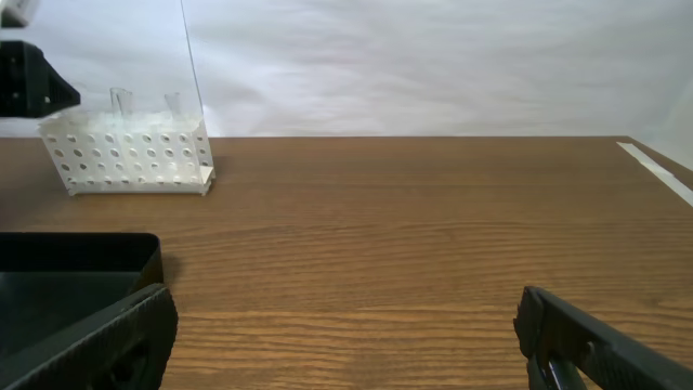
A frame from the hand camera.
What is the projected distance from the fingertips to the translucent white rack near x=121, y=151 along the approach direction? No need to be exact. ~12 in
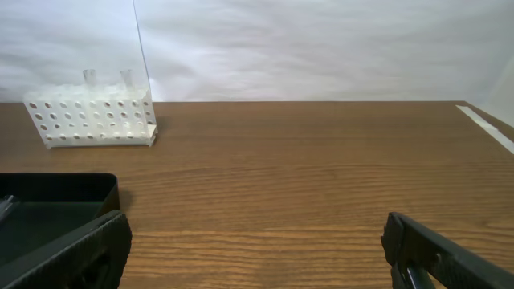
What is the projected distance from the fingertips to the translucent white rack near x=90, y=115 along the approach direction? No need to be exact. ~12 in
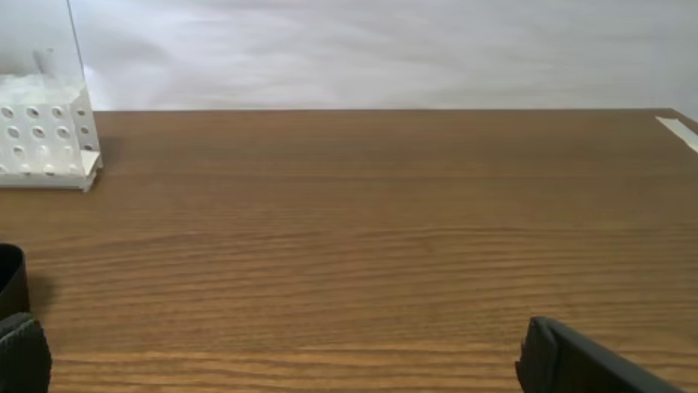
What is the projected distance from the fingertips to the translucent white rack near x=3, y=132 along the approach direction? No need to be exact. ~12 in
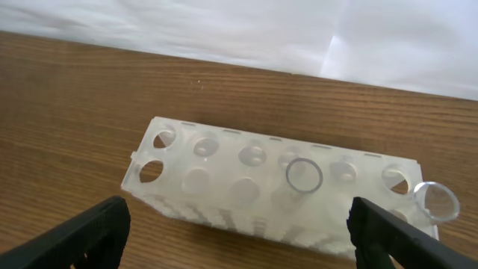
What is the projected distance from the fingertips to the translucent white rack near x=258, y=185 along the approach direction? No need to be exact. ~2 in
